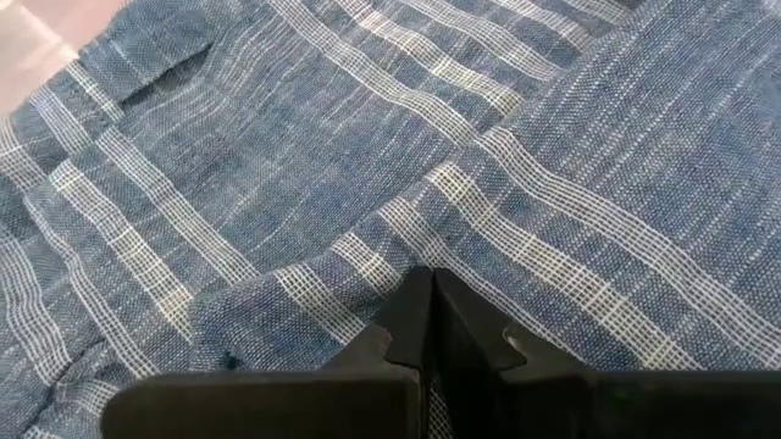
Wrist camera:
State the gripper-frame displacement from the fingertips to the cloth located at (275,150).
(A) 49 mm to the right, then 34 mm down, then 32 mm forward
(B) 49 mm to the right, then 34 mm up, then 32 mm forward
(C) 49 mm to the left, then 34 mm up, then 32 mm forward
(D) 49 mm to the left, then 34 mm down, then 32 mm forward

C

